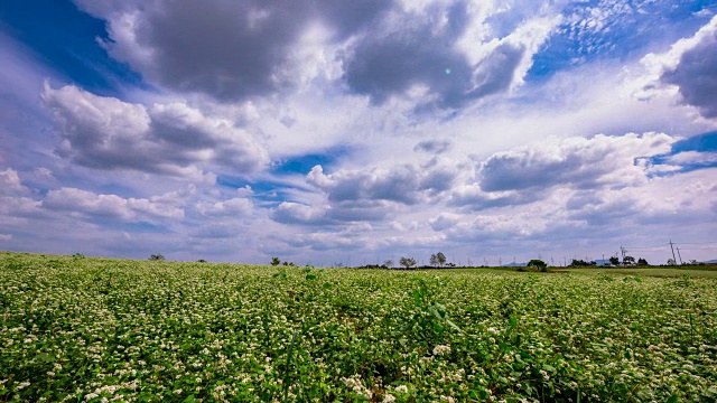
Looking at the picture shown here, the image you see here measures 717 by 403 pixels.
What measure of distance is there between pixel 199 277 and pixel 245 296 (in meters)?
8.61

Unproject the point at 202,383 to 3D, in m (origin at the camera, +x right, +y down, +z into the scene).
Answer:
(-4.19, 4.88, 9.02)

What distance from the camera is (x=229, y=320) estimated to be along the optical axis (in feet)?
43.6

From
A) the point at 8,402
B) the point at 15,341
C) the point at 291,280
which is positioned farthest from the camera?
the point at 291,280

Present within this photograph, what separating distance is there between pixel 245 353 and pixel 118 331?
5.42m

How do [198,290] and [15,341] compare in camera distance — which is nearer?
[15,341]

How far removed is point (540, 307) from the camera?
55.2ft

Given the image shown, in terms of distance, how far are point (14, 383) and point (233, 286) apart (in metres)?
11.8

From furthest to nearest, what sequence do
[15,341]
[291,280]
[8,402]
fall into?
[291,280], [15,341], [8,402]

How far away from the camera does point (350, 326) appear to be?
1302 centimetres

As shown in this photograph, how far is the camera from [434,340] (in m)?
12.1

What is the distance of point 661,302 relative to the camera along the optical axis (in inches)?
763

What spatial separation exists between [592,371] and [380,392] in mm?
5892

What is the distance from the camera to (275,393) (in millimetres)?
8305

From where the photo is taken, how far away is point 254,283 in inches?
855

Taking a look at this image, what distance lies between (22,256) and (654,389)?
53.5 meters

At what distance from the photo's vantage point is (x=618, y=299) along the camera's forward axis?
19.8 metres

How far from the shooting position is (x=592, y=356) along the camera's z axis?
11039 mm

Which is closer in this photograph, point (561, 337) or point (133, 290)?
point (561, 337)

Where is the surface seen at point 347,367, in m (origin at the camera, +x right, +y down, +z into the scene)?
(-0.33, 5.12, 10.37)

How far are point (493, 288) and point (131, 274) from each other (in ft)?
81.4

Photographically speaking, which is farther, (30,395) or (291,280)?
(291,280)

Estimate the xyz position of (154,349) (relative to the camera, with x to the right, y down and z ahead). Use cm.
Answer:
(-654, 475, 1077)
